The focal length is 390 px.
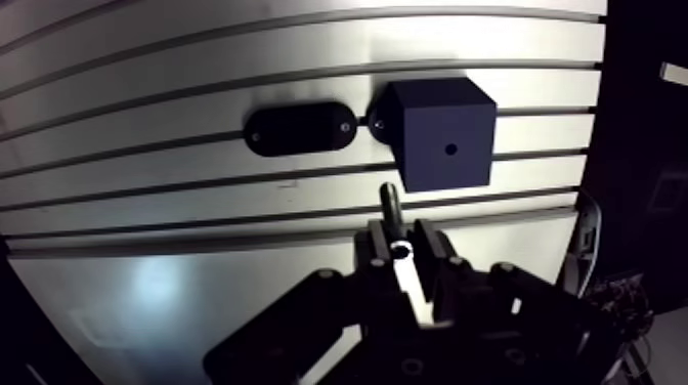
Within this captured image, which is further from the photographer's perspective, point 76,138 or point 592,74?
point 76,138

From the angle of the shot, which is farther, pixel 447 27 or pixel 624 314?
pixel 624 314

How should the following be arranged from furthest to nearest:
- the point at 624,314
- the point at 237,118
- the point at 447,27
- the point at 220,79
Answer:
the point at 624,314 → the point at 237,118 → the point at 220,79 → the point at 447,27

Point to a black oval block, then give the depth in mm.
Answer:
(297,128), 345 mm

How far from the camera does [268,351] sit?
0.316 ft

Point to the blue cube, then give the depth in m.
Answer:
[442,134], 0.290 m

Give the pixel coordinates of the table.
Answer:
[155, 297]

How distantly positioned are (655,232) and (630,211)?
14.91 inches

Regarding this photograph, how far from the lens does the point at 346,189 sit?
0.400 m

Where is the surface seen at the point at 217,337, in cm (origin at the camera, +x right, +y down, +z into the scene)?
(-15.9, 20.1, 52.0)

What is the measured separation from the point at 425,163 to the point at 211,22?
21.6cm

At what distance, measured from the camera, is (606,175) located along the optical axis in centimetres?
145.5

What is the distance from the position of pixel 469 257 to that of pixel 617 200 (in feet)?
5.432

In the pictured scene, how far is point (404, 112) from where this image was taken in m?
0.281

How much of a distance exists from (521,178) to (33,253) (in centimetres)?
64.9

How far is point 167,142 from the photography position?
37.4 centimetres

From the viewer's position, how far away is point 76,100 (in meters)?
0.337

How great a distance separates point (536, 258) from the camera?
443mm

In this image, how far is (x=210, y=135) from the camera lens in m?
0.372

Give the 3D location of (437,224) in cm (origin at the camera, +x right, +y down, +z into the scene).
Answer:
(11.9, 3.1, 42.0)
